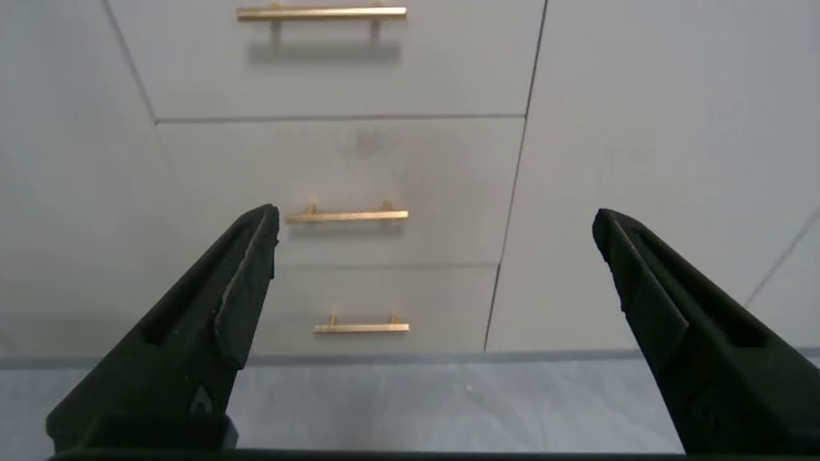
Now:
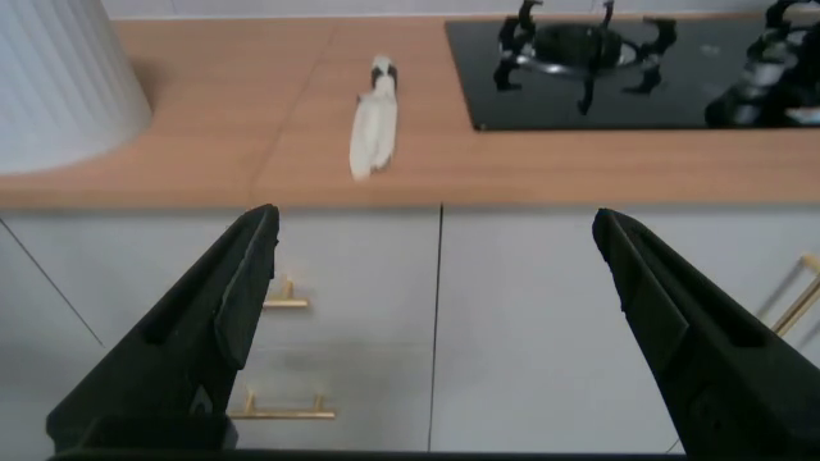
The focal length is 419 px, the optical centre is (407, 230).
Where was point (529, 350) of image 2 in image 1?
[621, 148]
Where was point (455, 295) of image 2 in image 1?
[557, 39]
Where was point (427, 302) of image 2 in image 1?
[524, 52]
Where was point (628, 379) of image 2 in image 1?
[714, 212]
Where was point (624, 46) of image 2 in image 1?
out of view
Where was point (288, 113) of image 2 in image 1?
out of view
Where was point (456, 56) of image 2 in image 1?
out of view
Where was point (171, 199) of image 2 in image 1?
out of view
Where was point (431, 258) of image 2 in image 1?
out of view
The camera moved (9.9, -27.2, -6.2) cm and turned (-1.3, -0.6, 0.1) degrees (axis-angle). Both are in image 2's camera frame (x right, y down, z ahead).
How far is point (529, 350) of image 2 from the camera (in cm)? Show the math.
Match in image 1: (621, 148)
Lens distortion: small
Without the rotation = (621, 148) rotated by (1.3, 0.6, -0.1) degrees = (627, 137)
Shift in y = 137 - 350 = -213 px
Pixels from centre = 137 - 230 = -93 px
Depth = (focal length * move down - pixels from centre * move ahead) / shift = (419 * (-27.2) - (-93) * (-6.2)) / (-213) = (-11396.8 - 576.6) / (-213) = -11973.4 / (-213) = 56.2 cm
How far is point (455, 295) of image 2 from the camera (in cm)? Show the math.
Match in image 1: (557, 39)
Lens distortion: small
Without the rotation = (557, 39) rotated by (1.3, 0.6, -0.1) degrees = (563, 26)
Shift in y = 26 - 295 = -269 px
Pixels from centre = 26 - 230 = -204 px
Depth = (focal length * move down - pixels from centre * move ahead) / shift = (419 * (-27.2) - (-204) * (-6.2)) / (-269) = (-11396.8 - 1264.8) / (-269) = -12661.6 / (-269) = 47.1 cm
